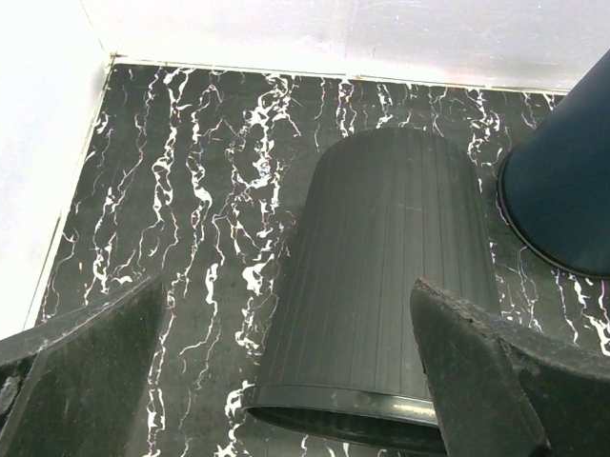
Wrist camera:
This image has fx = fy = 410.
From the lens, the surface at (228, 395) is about 463 mm away.
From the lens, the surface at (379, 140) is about 416 mm away.
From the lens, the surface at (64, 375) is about 77 mm away.
